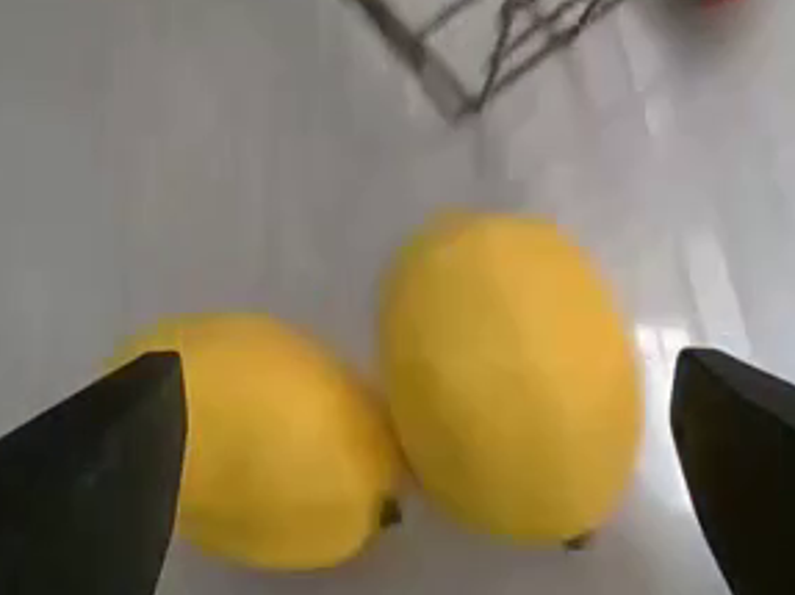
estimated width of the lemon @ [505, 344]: 5 centimetres
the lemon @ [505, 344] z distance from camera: 16 centimetres
